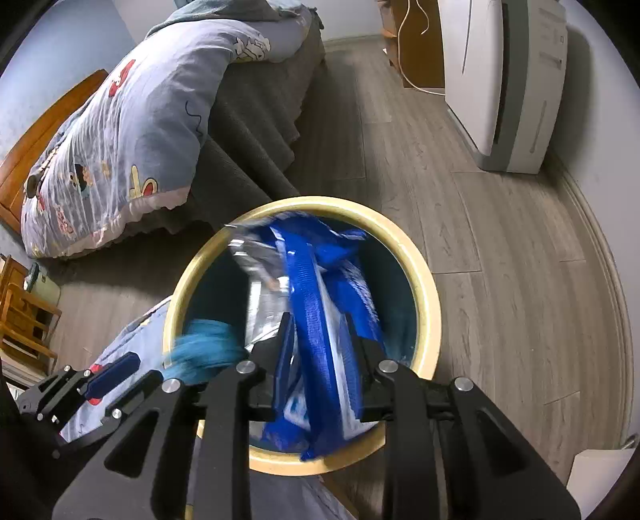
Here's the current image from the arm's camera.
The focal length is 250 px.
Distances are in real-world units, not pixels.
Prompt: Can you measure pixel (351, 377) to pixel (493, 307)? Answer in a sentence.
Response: The real-world distance between pixel (351, 377) and pixel (493, 307) is approximately 17 in.

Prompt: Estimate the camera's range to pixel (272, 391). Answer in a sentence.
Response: Pixel (272, 391) lies at roughly 3 in from the camera.

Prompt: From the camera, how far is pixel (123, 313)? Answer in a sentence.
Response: As far as I can tell, pixel (123, 313) is 24 in from the camera.

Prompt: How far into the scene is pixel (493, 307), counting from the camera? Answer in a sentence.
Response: Pixel (493, 307) lies at roughly 15 in from the camera.

